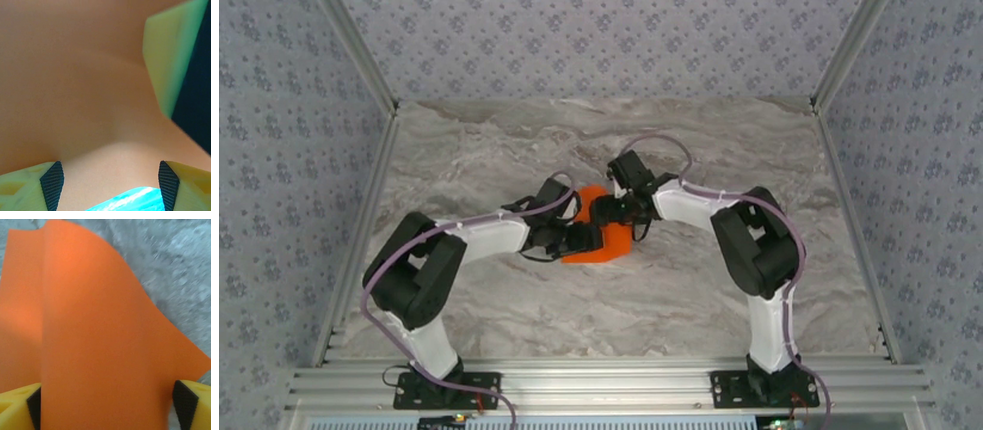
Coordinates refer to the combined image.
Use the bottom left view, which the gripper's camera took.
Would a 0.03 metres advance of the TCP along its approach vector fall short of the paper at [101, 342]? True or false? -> False
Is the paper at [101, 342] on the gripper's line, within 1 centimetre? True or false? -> False
